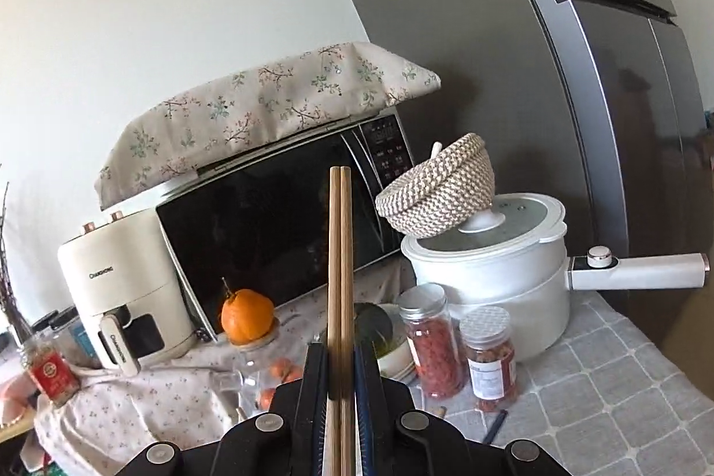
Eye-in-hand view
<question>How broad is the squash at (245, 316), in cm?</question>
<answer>About 7.7 centimeters across.</answer>
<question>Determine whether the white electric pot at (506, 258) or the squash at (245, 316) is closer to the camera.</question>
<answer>That's the white electric pot.</answer>
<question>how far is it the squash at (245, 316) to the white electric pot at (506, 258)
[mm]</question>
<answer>That's roughly 340 millimeters.</answer>
